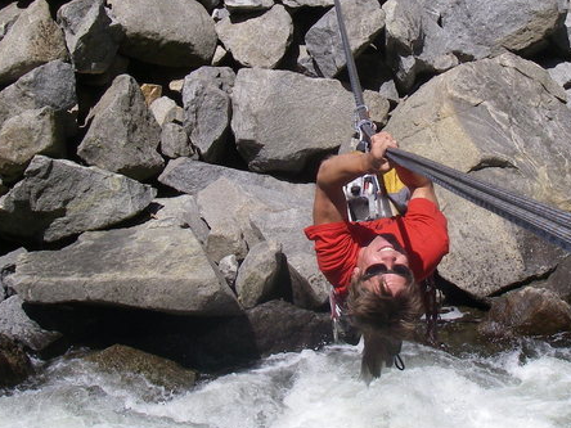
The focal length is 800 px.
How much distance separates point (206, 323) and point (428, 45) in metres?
2.72

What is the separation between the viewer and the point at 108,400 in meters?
4.38

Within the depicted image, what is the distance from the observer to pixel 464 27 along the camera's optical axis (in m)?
5.93

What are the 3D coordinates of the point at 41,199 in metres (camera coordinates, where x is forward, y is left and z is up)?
(5.06, 1.47, 0.09)

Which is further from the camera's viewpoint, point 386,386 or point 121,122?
point 121,122

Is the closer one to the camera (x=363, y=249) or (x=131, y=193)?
(x=363, y=249)

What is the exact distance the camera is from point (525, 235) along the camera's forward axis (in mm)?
4854

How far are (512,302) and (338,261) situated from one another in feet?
5.73

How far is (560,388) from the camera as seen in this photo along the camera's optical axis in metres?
4.22

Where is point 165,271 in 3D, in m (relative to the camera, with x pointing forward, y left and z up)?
(4.52, 0.65, -0.31)

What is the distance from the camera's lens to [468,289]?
479 cm

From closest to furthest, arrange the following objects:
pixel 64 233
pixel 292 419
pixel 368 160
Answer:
pixel 368 160 → pixel 292 419 → pixel 64 233

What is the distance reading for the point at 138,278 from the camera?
4.52 metres

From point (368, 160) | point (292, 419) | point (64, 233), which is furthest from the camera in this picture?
point (64, 233)

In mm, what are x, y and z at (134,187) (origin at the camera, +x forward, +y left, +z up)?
(5269, 962, 180)

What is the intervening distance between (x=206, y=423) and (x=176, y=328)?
771mm

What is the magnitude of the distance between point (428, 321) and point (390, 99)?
2.66m

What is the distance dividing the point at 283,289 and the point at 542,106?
235 cm

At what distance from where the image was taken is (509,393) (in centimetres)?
422

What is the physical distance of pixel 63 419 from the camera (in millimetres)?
4223

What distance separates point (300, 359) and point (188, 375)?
647 mm

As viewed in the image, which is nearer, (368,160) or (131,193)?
(368,160)

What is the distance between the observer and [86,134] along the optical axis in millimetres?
5429
